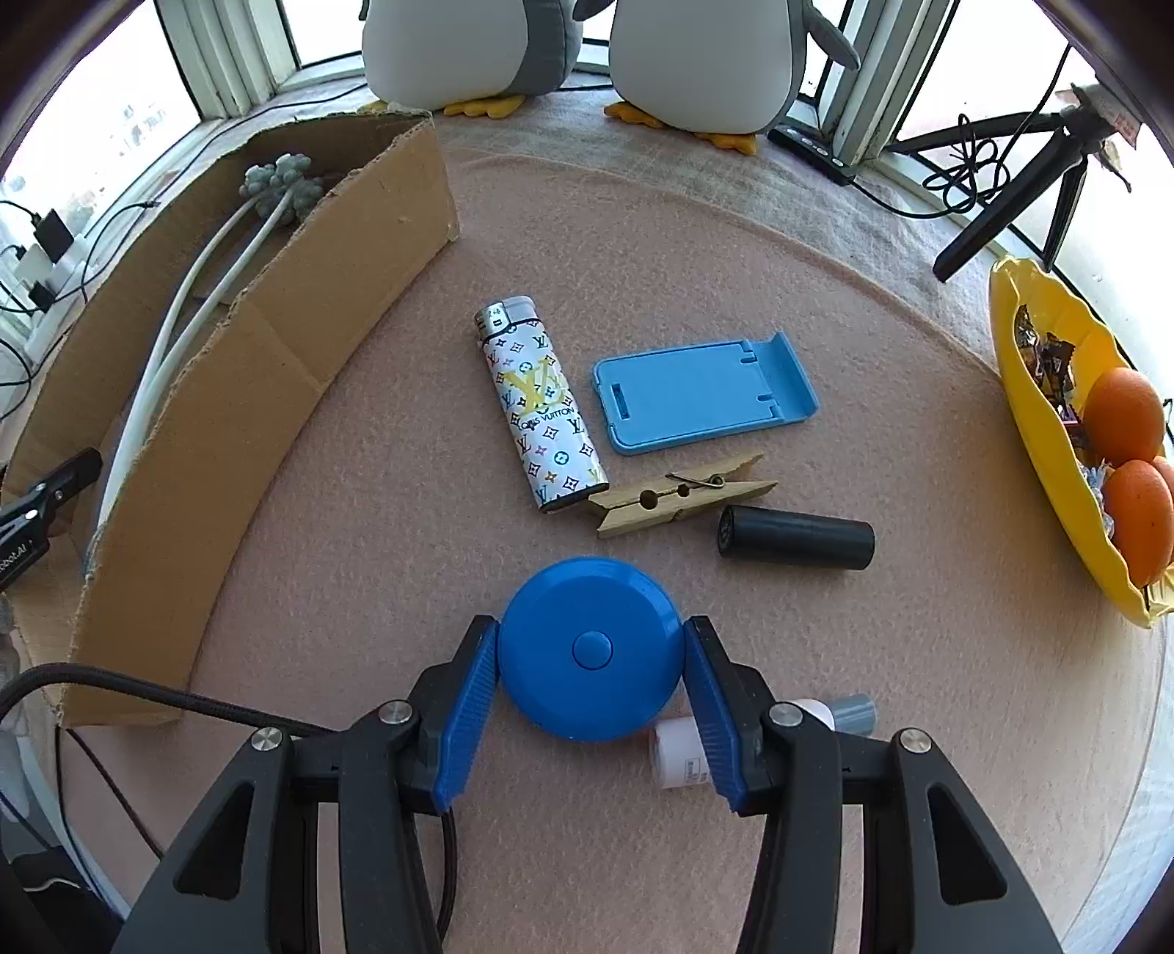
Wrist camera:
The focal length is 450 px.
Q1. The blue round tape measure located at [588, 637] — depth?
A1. about 10.9 centimeters

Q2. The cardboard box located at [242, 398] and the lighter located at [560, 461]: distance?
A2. about 10.4 centimeters

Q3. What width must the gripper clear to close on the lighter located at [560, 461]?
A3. about 2.2 centimeters

